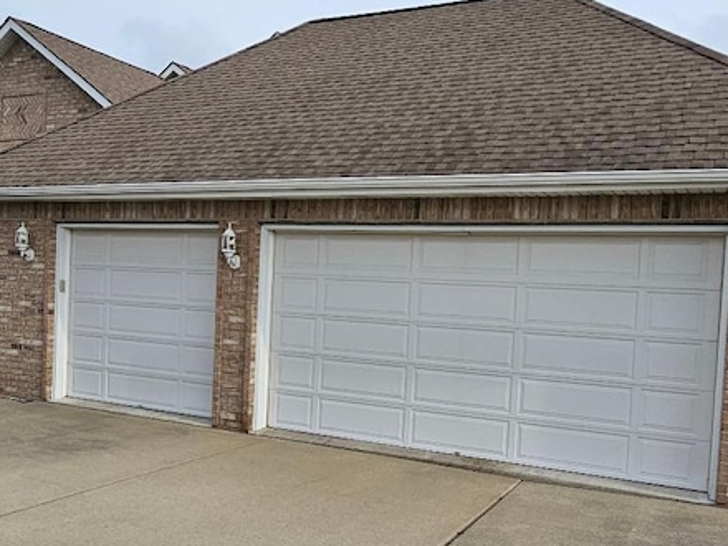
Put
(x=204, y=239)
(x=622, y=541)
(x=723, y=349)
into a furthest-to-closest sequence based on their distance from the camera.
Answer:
(x=204, y=239) → (x=723, y=349) → (x=622, y=541)

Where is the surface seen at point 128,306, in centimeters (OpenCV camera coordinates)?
(-294, 43, 942)

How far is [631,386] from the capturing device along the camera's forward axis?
655cm

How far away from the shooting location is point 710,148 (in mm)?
6104

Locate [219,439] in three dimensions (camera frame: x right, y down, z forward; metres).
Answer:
(-1.53, 1.76, 7.85)

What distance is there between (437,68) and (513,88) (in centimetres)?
139

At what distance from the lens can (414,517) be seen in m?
5.42

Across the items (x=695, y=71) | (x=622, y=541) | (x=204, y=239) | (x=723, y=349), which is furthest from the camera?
(x=204, y=239)

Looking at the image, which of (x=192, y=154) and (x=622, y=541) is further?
(x=192, y=154)

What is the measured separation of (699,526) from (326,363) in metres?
4.06

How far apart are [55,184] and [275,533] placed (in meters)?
6.06

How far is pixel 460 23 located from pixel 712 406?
6.52m

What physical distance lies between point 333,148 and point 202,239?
6.45ft

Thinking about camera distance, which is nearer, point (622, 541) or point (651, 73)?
point (622, 541)

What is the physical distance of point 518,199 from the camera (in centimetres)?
692

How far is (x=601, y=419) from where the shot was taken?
6671 millimetres

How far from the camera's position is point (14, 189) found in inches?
375

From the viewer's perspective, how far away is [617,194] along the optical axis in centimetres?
642

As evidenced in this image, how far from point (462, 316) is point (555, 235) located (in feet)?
3.95

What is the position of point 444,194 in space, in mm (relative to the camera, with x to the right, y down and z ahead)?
(758, -735, 7030)

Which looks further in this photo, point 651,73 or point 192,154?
point 192,154

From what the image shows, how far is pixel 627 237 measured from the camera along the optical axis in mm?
6619

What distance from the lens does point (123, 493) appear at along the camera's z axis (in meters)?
5.75
